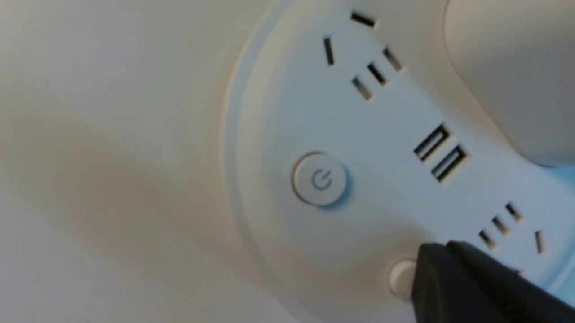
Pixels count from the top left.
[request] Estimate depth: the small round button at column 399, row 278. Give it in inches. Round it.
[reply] approximately 5 inches
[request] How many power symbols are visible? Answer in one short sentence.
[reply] There is one power symbol visible.
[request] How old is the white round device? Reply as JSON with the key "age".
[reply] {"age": "can't tell from the photo"}
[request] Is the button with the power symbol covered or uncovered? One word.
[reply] Uncovered
